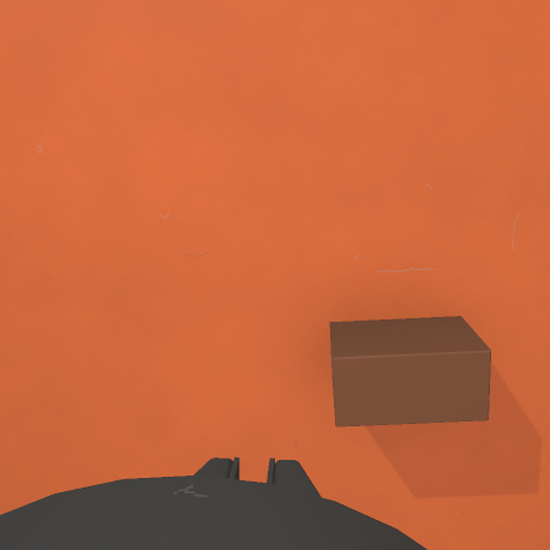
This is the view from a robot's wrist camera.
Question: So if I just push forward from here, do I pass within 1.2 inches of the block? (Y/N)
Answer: N.

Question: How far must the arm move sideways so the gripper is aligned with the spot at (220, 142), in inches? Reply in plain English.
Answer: For the fingers to line up with the spot at (220, 142), the hand should shift 0.8 inches to the left.

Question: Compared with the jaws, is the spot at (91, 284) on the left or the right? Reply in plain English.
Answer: Horizontally, the spot at (91, 284) is offset from the gripper to the left.

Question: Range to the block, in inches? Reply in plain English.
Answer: The image puts the block at a depth of 6.5 inches.

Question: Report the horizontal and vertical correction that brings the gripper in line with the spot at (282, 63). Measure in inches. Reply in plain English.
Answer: Centering the claw on the spot at (282, 63) means moving it 0.1 inches to the right and 4.3 inches up.

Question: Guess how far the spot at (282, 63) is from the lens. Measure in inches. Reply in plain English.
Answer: The spot at (282, 63) has a depth from the camera of 6.9 inches.

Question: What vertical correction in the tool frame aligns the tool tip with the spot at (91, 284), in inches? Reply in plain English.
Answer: According to the wrist camera, the spot at (91, 284) sits relative to the claw's center line at 0.9 inches up.

